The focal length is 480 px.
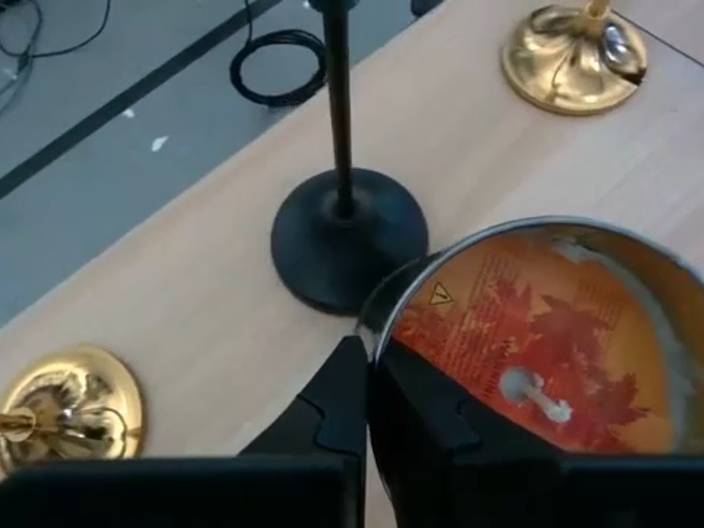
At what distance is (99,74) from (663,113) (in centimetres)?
172.4

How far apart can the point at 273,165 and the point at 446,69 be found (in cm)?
10.1

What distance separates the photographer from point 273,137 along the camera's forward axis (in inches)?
9.18

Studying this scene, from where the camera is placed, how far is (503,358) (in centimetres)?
12.2

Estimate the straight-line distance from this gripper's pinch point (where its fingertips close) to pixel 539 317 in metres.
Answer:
0.047

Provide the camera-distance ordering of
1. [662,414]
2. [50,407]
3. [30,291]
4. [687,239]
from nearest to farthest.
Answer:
[662,414] → [50,407] → [687,239] → [30,291]

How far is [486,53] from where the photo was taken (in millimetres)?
248

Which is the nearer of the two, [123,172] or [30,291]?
[30,291]

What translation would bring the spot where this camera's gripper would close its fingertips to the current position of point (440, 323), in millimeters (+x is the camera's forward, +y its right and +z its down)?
(11, 20, -5)

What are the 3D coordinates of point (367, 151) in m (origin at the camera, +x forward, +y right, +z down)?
(0.228, 0.007, -0.053)

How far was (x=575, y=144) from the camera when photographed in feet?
0.742

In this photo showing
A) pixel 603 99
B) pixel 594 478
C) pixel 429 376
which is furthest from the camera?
pixel 603 99

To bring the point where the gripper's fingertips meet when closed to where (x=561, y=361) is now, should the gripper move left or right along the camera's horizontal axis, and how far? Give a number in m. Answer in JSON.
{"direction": "right", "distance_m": 0.050}

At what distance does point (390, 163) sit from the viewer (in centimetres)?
22.6

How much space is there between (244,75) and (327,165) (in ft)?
4.426

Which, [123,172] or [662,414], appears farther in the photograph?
[123,172]

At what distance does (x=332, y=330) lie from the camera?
196 mm

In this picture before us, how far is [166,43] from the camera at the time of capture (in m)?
1.557

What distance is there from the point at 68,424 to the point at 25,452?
0.018 meters

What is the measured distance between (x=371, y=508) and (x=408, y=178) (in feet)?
0.457

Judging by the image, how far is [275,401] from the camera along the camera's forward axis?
0.186m

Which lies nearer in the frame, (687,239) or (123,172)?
(687,239)

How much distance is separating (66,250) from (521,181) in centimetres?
139.6

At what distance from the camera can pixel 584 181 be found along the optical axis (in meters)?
0.219

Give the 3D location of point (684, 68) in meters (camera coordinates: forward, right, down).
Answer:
(0.239, 0.159, -0.094)

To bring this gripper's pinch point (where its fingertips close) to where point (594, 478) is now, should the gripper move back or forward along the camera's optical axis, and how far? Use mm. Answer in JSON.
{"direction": "back", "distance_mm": 74}

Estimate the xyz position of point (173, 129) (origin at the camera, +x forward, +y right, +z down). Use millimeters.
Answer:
(1424, -549, -413)
